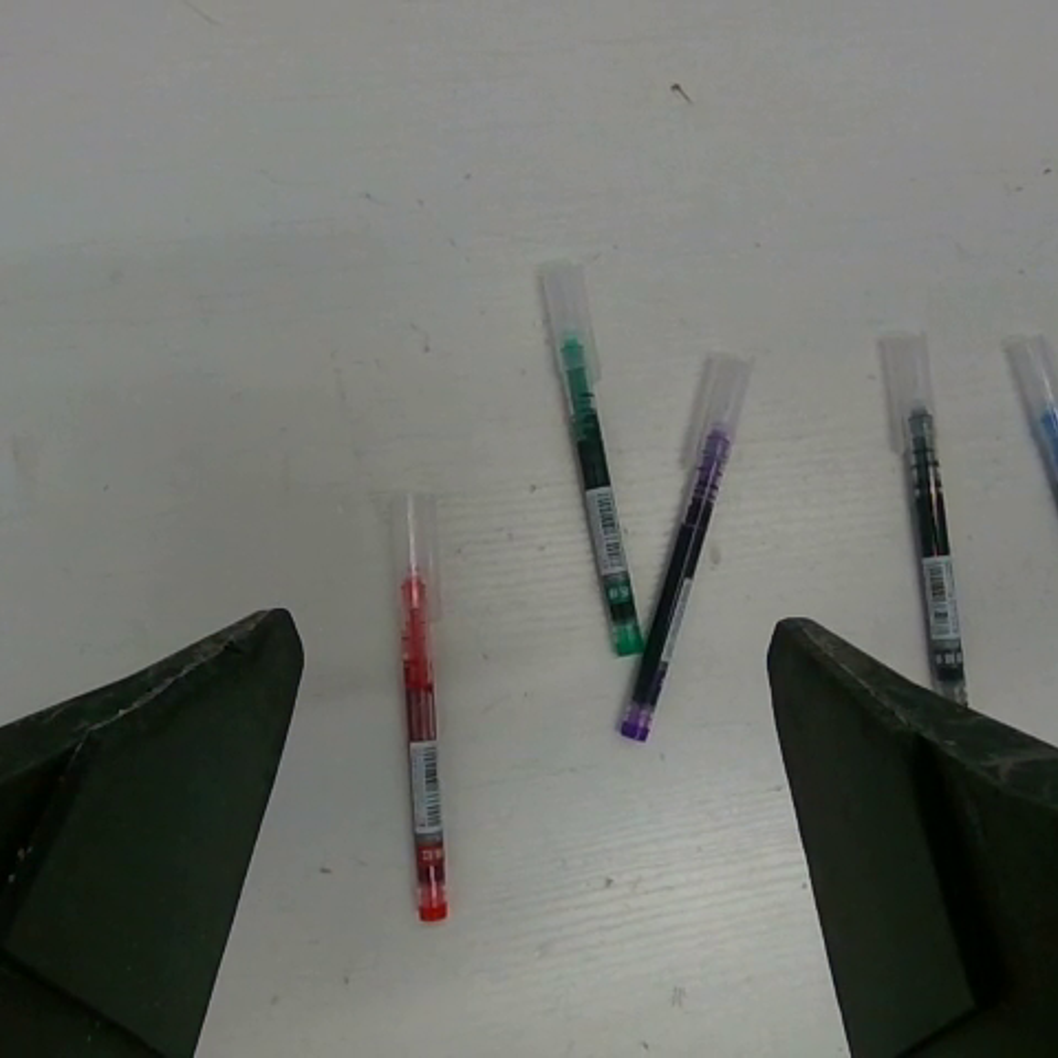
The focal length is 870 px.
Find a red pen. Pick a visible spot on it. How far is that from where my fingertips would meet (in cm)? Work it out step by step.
Where the fingertips would meet: at (529, 634), depth ~ 14.9 cm
Red pen: at (413, 519), depth ~ 29.7 cm
Forward = object depth - fingertip depth = 29.7 - 14.9 = 14.8 cm
Right of the fingertips ~ -4.5 cm
Down from the fingertips ~ -2.3 cm
Distance = sqrt(forward**2 + right**2 + down**2) = sqrt(14.8**2 + (-4.5)**2 + (-2.3)**2) = 15.6 cm
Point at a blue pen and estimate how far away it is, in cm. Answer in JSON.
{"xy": [1030, 353], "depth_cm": 33.2}
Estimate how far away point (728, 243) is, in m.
0.325
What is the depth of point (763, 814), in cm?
30.2
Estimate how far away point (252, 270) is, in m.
0.305
